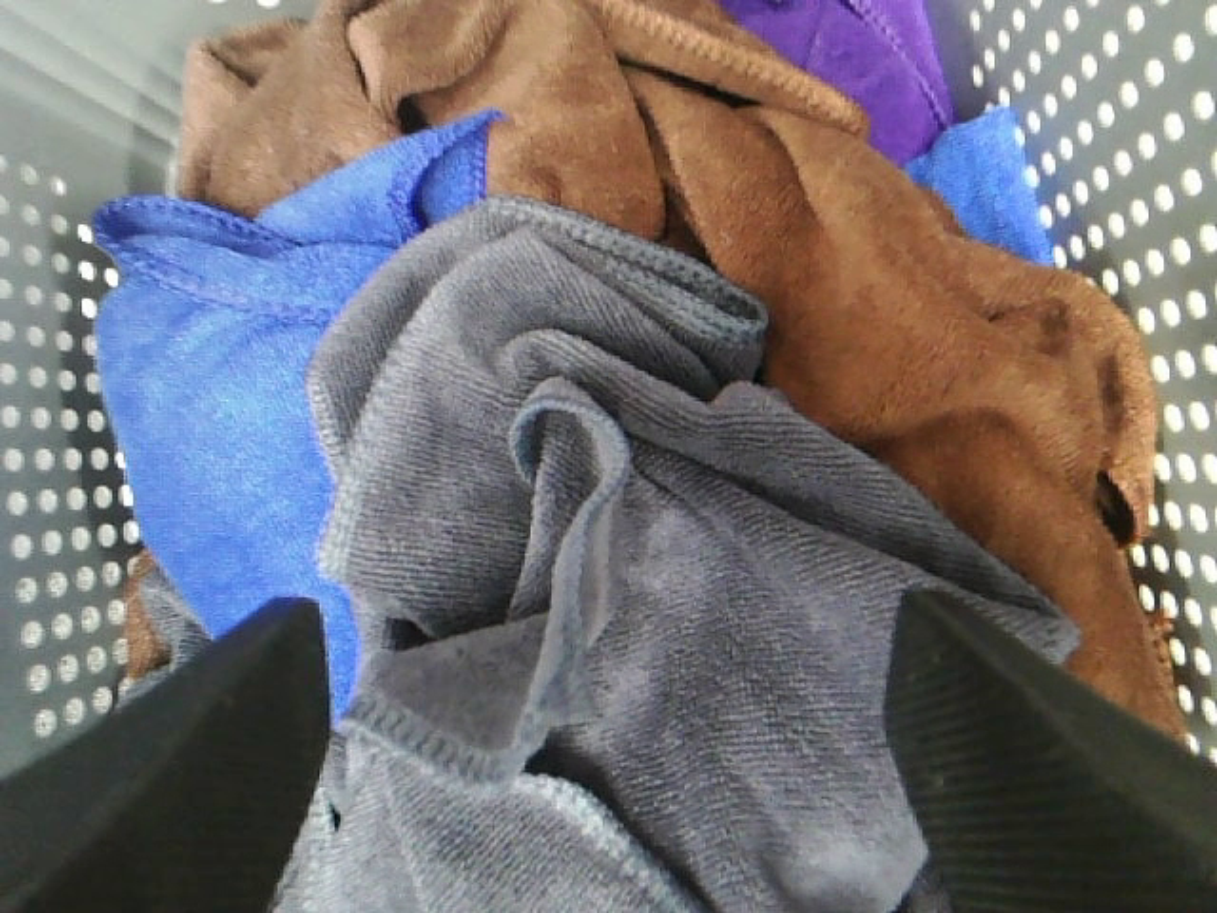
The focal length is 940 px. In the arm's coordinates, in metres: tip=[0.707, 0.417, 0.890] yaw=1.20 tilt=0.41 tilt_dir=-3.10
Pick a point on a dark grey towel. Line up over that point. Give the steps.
Dark grey towel: at (628, 579)
Spot straight below the gripper: (660, 570)
Offset right in the image ≈ -0.007 m
Offset up in the image ≈ -0.002 m
Image right, in the arm's axes = (cos(yaw), sin(yaw)) = (cos(1.20), sin(1.20)) = (0.362, 0.932)
Image up, in the arm's axes = (-sin(yaw), cos(yaw)) = (-0.932, 0.362)
Move = offset right × image right + offset up × image up = -0.007 × (0.362, 0.932) + (-0.002) × (-0.932, 0.362) = (-0.001, -0.007) m
Goal = tip + move = (0.707, 0.417) + (-0.001, -0.007) = (0.706, 0.410) m
Distance to move = √((-0.001)² + (-0.007)²) = 0.007 m
Lined up before moving (within 0.02 m)? 0.007 < 0.02, so yes
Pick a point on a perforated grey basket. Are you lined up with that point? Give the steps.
Perforated grey basket: at (1109, 86)
Spot straight below the gripper: (660, 570)
Offset right in the image ≈ 0.086 m
Offset up in the image ≈ 0.097 m
Image right, in the arm's axes = (cos(yaw), sin(yaw)) = (cos(1.20), sin(1.20)) = (0.362, 0.932)
Image up, in the arm's axes = (-sin(yaw), cos(yaw)) = (-0.932, 0.362)
Move = offset right × image right + offset up × image up = 0.086 × (0.362, 0.932) + 0.097 × (-0.932, 0.362) = (-0.059, 0.115) m
Goal = tip + move = (0.707, 0.417) + (-0.059, 0.115) = (0.648, 0.532) m
Distance to move = √((-0.059)² + 0.115²) = 0.129 m
Lined up (within 0.02 m)? 0.129 ≥ 0.02, so no
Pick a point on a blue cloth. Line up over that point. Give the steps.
Blue cloth: at (221, 309)
Spot straight below the gripper: (660, 570)
Offset right in the image ≈ -0.105 m
Offset up in the image ≈ 0.057 m
Image right, in the arm's axes = (cos(yaw), sin(yaw)) = (cos(1.20), sin(1.20)) = (0.362, 0.932)
Image up, in the arm's axes = (-sin(yaw), cos(yaw)) = (-0.932, 0.362)
Move = offset right × image right + offset up × image up = -0.105 × (0.362, 0.932) + 0.057 × (-0.932, 0.362) = (-0.091, -0.077) m
Goal = tip + move = (0.707, 0.417) + (-0.091, -0.077) = (0.616, 0.340) m
Distance to move = √((-0.091)² + (-0.077)²) = 0.119 m
Lined up before moving (within 0.02 m)? 0.119 ≥ 0.02, so no
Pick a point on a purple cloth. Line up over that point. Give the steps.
Purple cloth: at (868, 48)
Spot straight below the gripper: (660, 570)
Offset right in the image ≈ 0.048 m
Offset up in the image ≈ 0.132 m
Image right, in the arm's axes = (cos(yaw), sin(yaw)) = (cos(1.20), sin(1.20)) = (0.362, 0.932)
Image up, in the arm's axes = (-sin(yaw), cos(yaw)) = (-0.932, 0.362)
Move = offset right × image right + offset up × image up = 0.048 × (0.362, 0.932) + 0.132 × (-0.932, 0.362) = (-0.106, 0.093) m
Goal = tip + move = (0.707, 0.417) + (-0.106, 0.093) = (0.601, 0.510) m
Distance to move = √((-0.106)² + 0.093²) = 0.141 m
Lined up before moving (within 0.02 m)? 0.141 ≥ 0.02, so no
